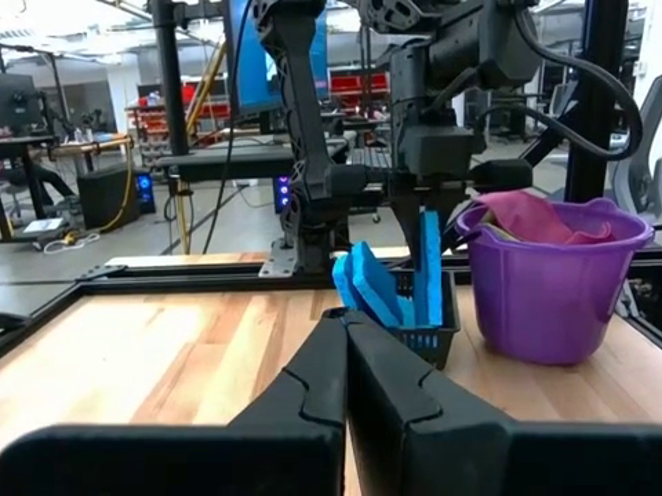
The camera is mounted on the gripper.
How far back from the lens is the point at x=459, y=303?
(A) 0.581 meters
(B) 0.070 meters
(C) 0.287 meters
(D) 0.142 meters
(A) 0.581 meters
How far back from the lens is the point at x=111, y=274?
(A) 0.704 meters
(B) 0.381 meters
(A) 0.704 meters
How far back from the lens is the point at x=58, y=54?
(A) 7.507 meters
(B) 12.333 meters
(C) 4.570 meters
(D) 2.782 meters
(C) 4.570 meters
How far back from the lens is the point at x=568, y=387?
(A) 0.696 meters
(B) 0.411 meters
(B) 0.411 meters
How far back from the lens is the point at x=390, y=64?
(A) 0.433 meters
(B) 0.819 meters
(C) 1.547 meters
(A) 0.433 meters
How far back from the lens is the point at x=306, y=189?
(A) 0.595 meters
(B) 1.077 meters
(A) 0.595 meters
